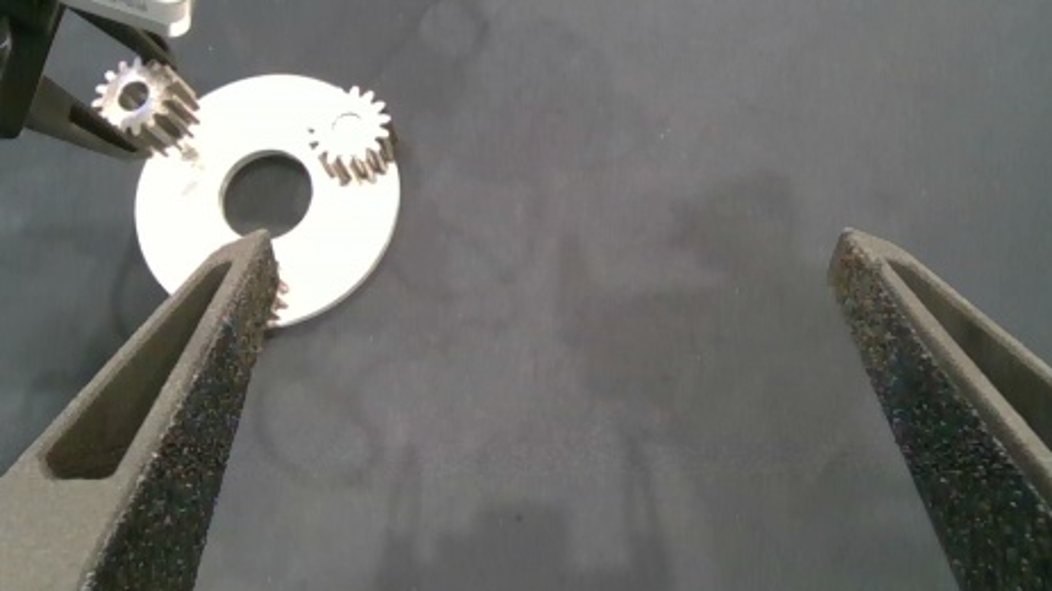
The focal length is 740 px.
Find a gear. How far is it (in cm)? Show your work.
Location: (351, 142)
Edge pixels: (326, 172), (386, 112)
Apparent size = sqrt((386 - 326)**2 + (172 - 112)**2) = 85 px
True size ~ 4.2 cm
Depth = focal length * true size / apparent size = 740 * 4.2 / 85 = 36.6 cm
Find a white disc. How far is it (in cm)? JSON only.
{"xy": [260, 112], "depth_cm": 39.6}
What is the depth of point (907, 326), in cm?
10.2
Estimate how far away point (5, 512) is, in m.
0.072
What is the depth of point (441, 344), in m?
0.365
